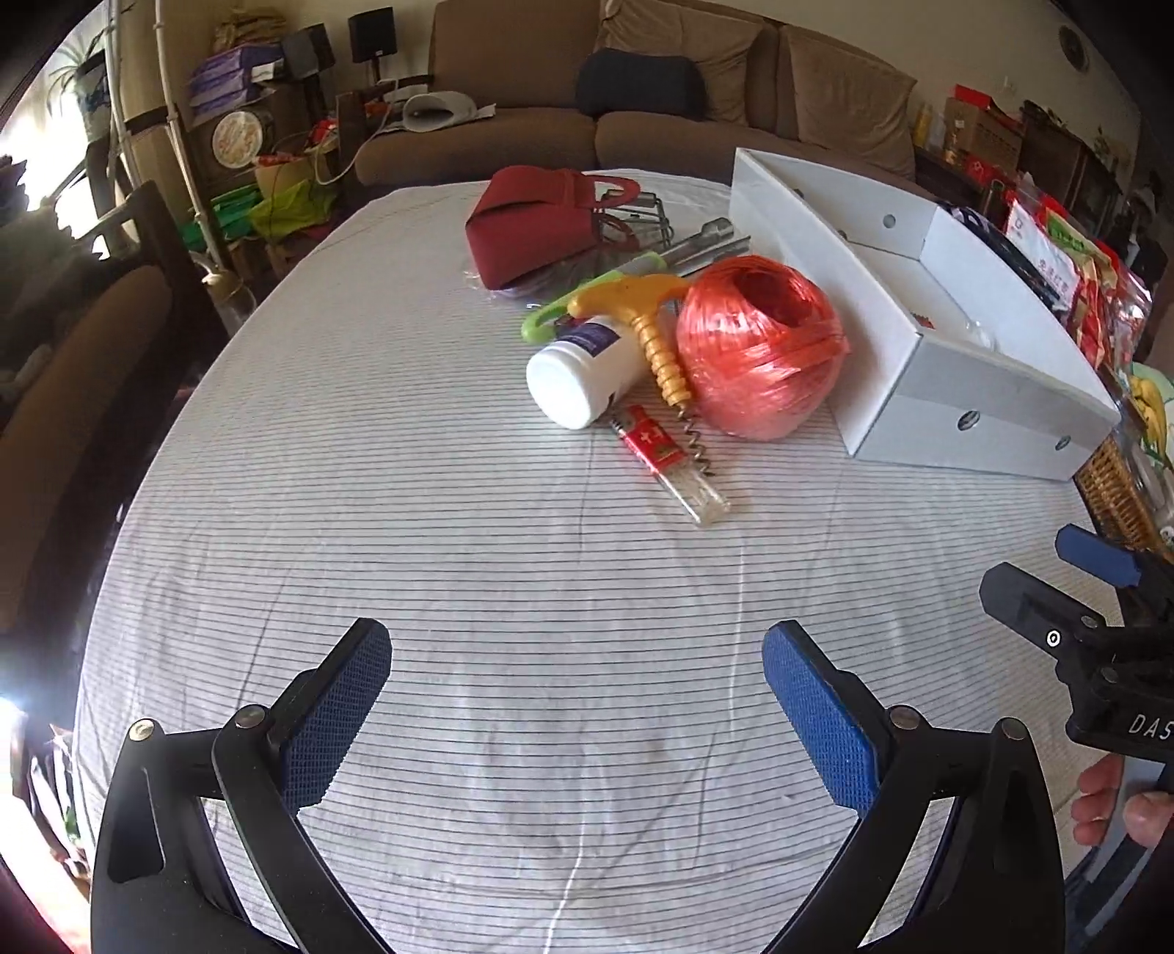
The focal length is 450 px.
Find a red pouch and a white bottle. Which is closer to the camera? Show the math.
Red pouch: at (536, 216), depth ≈ 27.0 cm
White bottle: at (580, 372), depth ≈ 22.3 cm
Comparison: 22.3 < 27.0
Answer: white bottle
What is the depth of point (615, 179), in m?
0.302
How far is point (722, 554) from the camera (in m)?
0.214
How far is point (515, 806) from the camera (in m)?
0.145
